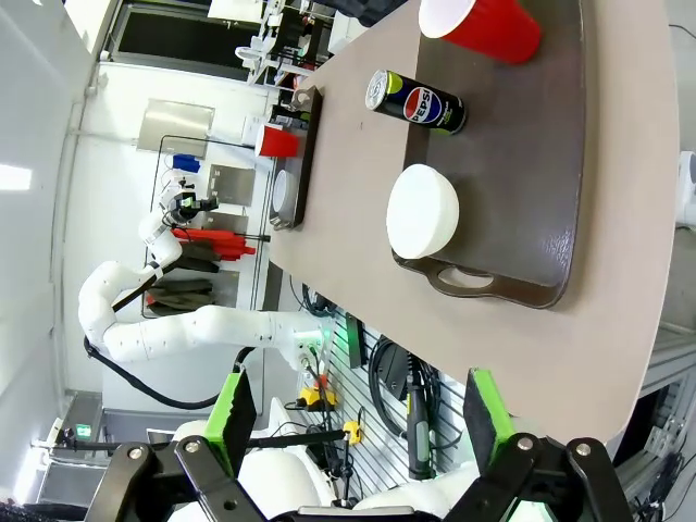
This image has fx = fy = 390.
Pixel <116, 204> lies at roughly 3.870 metres from the camera.
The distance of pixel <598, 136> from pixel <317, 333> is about 0.973 metres.
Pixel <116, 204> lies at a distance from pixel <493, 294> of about 4.548 metres.
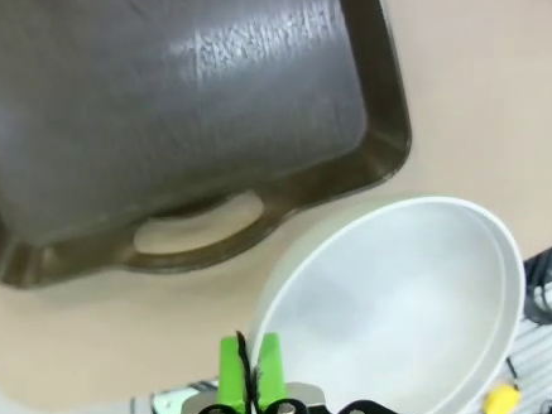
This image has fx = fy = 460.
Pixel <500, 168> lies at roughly 0.369 metres from the camera.
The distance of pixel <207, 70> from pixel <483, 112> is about 0.226 metres.
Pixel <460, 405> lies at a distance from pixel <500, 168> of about 0.257 metres.
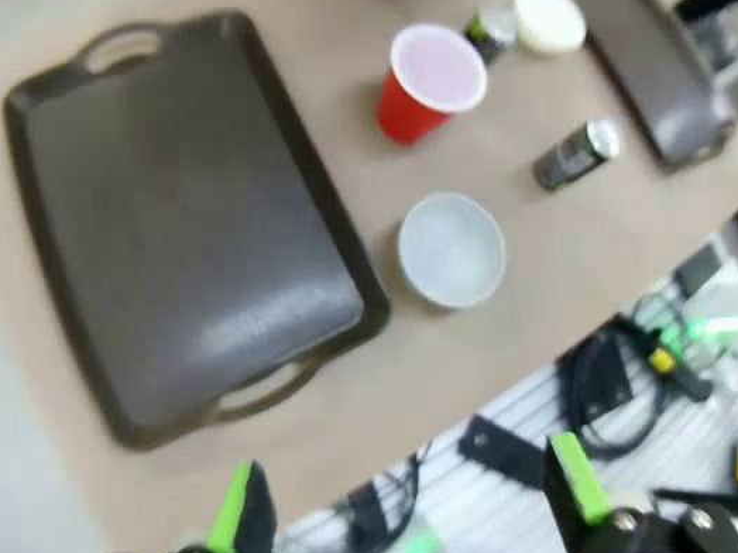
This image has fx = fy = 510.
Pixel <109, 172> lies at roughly 0.439 metres from the camera.
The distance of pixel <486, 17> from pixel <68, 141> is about 0.439 metres.
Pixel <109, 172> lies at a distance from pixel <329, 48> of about 0.287 metres.
